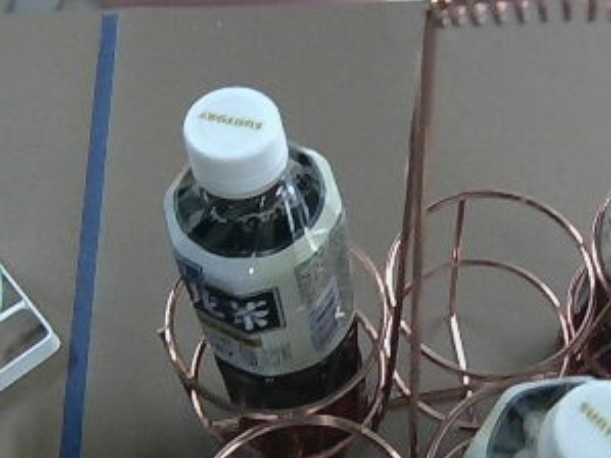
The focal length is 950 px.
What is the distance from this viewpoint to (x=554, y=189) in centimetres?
54.1

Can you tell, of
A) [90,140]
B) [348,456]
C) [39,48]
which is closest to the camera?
[348,456]

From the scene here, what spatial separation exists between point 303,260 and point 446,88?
0.29 meters

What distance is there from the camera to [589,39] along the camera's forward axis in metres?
0.60

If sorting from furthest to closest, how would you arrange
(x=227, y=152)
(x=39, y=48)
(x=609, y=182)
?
(x=39, y=48) > (x=609, y=182) > (x=227, y=152)

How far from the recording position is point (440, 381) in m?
0.48

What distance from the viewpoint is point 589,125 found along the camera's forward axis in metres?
0.56

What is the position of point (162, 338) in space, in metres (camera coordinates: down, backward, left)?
(0.057, -0.500, 0.073)

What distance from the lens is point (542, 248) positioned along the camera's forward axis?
0.52 m

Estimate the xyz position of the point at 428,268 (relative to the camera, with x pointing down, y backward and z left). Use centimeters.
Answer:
(2.2, -52.0, -6.7)

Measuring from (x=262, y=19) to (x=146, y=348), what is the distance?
0.23 meters

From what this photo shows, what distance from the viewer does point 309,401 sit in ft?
1.31

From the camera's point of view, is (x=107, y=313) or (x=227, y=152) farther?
(x=107, y=313)

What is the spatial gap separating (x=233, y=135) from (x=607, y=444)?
14.4 centimetres

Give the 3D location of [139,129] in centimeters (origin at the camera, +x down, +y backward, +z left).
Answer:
(-5.6, -57.9, 9.5)

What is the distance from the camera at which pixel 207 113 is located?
1.000ft

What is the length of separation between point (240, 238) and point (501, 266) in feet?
0.78

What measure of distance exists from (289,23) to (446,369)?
255 mm

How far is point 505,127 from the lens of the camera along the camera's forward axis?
0.57m

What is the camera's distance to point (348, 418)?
16.84 inches

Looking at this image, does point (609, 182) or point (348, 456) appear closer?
point (348, 456)

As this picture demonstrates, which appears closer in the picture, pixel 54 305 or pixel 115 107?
pixel 54 305

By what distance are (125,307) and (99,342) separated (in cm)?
2.3
